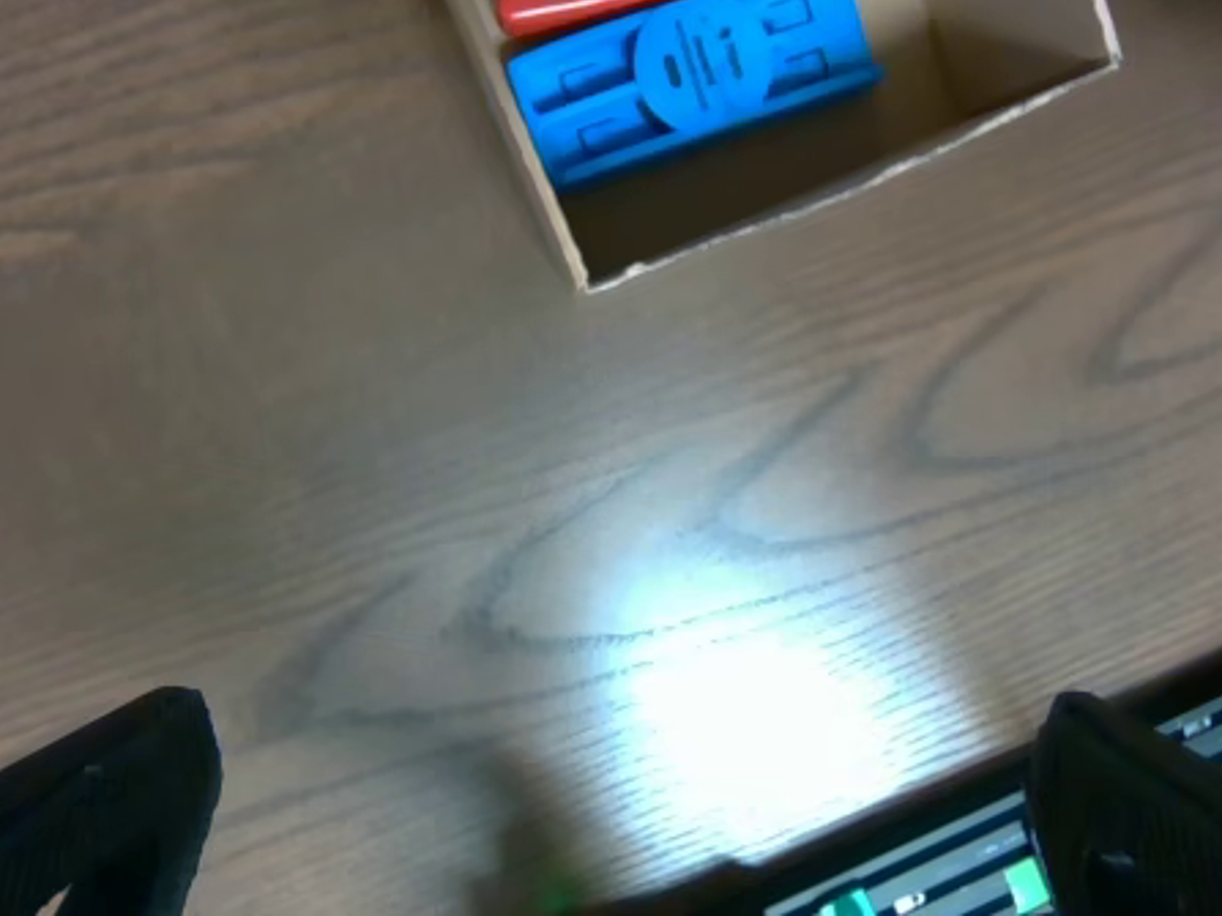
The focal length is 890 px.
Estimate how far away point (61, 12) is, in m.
0.343
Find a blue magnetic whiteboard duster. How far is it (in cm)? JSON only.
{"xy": [734, 56], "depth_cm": 34.0}
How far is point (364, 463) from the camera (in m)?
0.377
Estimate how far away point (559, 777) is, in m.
0.404
